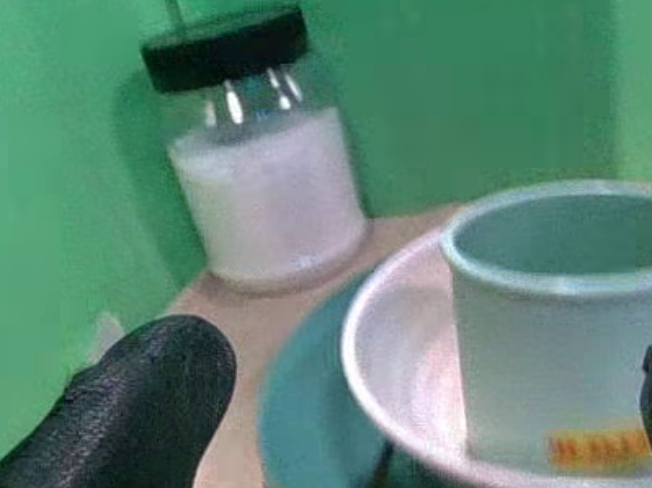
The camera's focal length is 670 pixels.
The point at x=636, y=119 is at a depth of 41 cm.
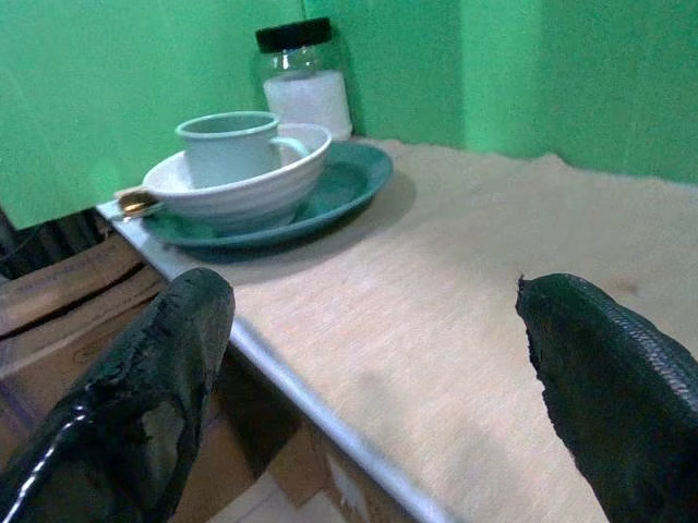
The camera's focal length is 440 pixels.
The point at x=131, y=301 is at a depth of 68 cm.
